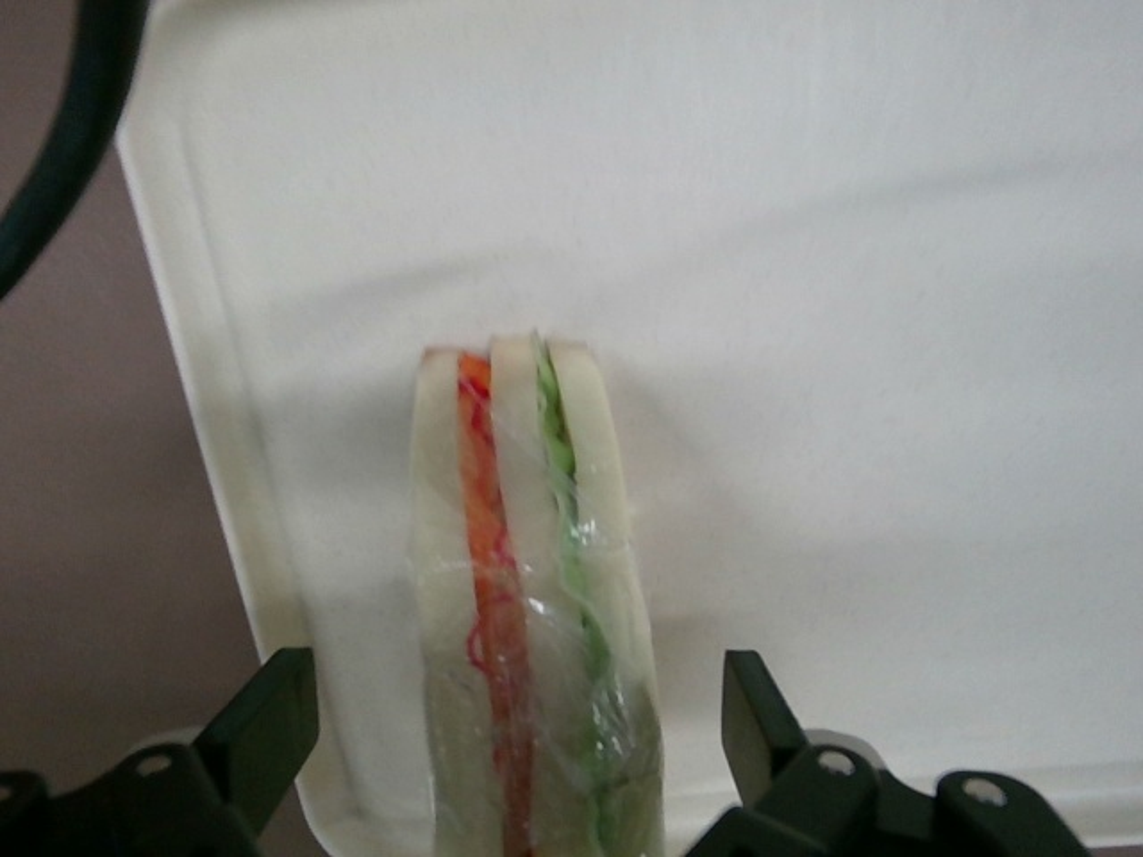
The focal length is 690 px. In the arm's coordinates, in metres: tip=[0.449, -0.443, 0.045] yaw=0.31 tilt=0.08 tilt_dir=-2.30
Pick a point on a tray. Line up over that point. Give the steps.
Tray: pixel (858, 324)
Where the gripper would land: (525, 659)
Gap right in the image: about 0.085 m
Gap up in the image: about 0.076 m
Image right, in the arm's axes = (cos(yaw), sin(yaw)) = (cos(0.31), sin(0.31)) = (0.952, 0.305)
Image up, in the arm's axes = (-sin(yaw), cos(yaw)) = (-0.305, 0.952)
Move = gap right * image right + gap up * image up = 0.085 * (0.952, 0.305) + 0.076 * (-0.305, 0.952) = (0.058, 0.098) m
Target = tip + move = (0.449, -0.443) + (0.058, 0.098) = (0.507, -0.345) m
Length of the move = sqrt(0.058^2 + 0.098^2) = 0.114 m
Already lined up (within 0.02 m)? 0.114 >= 0.02, so no
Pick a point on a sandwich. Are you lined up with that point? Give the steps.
Sandwich: pixel (525, 570)
Where the gripper would land: (525, 659)
Gap right in the image: about 0.003 m
Gap up in the image: about 0.028 m
Image right, in the arm's axes = (cos(yaw), sin(yaw)) = (cos(0.31), sin(0.31)) = (0.952, 0.305)
Image up, in the arm's axes = (-sin(yaw), cos(yaw)) = (-0.305, 0.952)
Move = gap right * image right + gap up * image up = 0.003 * (0.952, 0.305) + 0.028 * (-0.305, 0.952) = (-0.006, 0.028) m
Target = tip + move = (0.449, -0.443) + (-0.006, 0.028) = (0.443, -0.415) m
Length of the move = sqrt((-0.006)^2 + 0.028^2) = 0.029 m
Lined up (within 0.02 m)? 0.029 >= 0.02, so no
